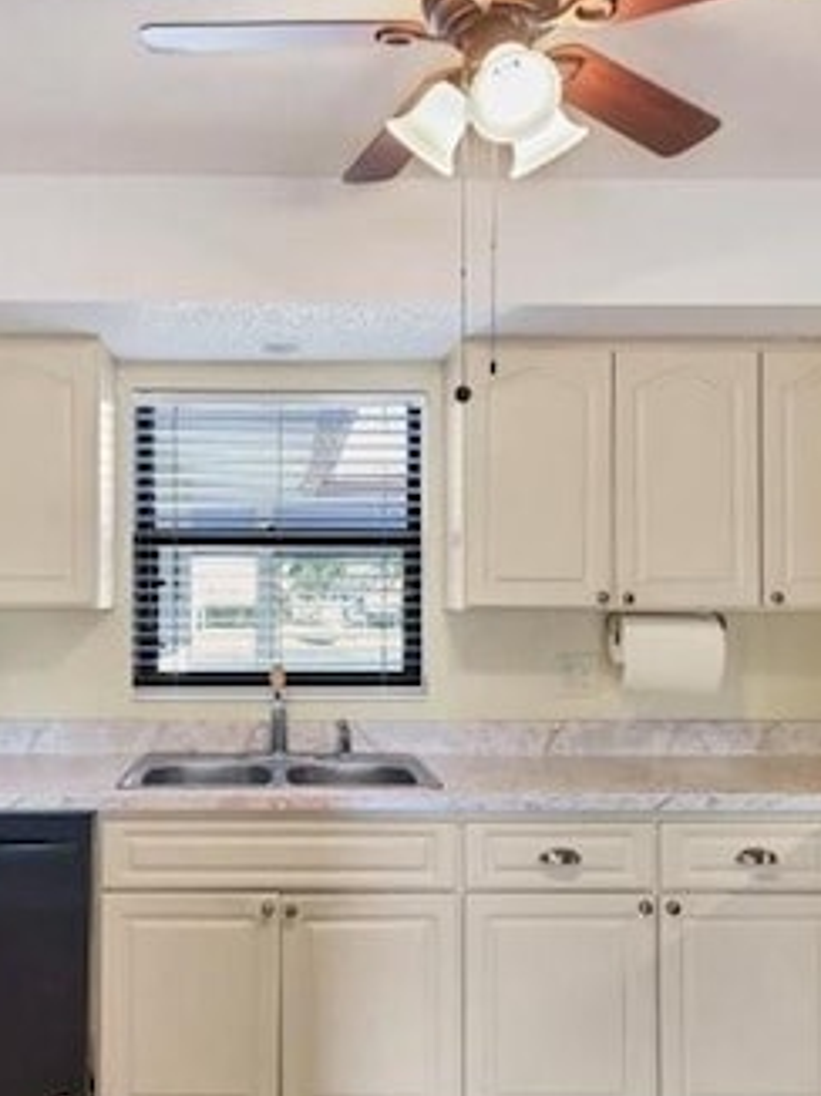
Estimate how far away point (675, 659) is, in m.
3.123
